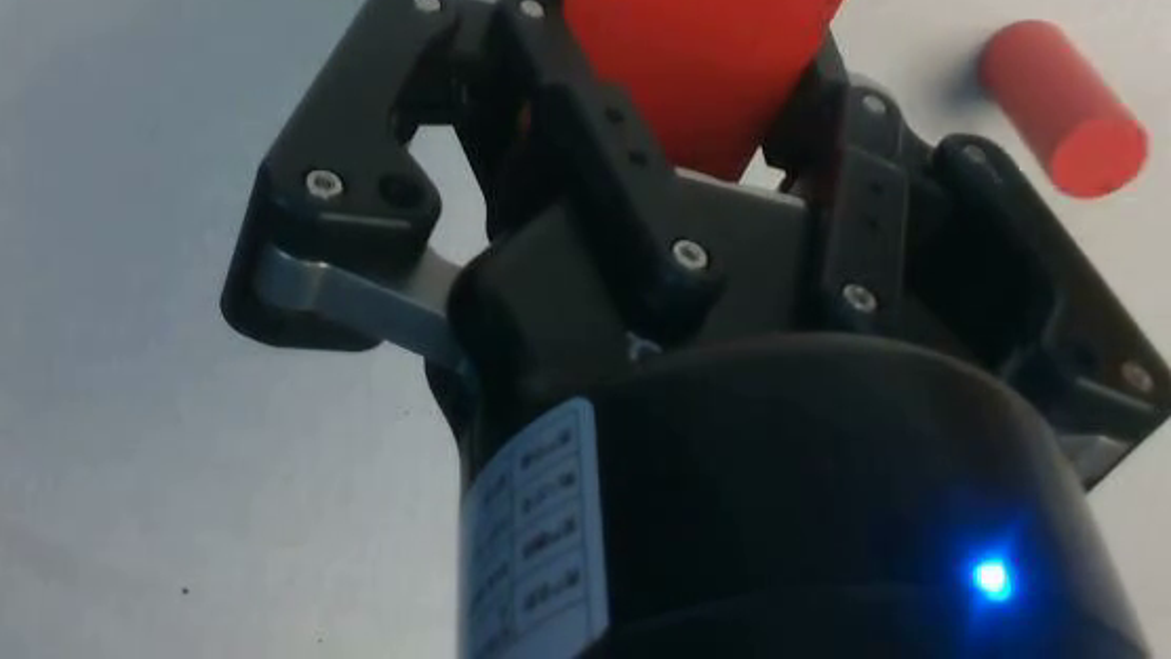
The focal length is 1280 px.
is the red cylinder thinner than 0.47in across No.
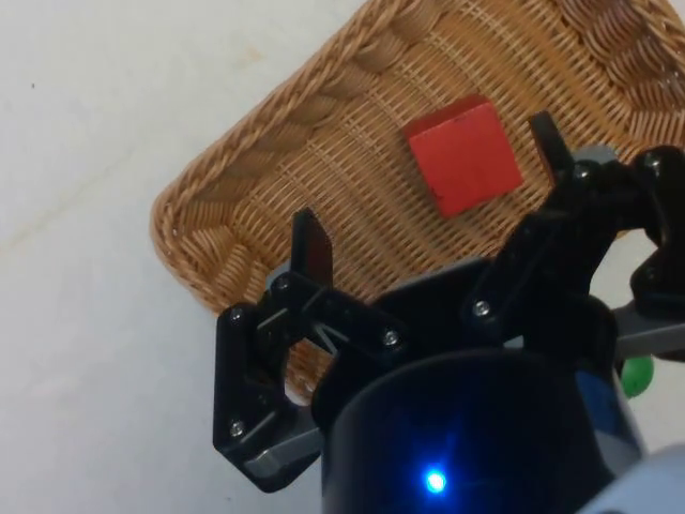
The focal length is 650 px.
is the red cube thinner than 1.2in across No.
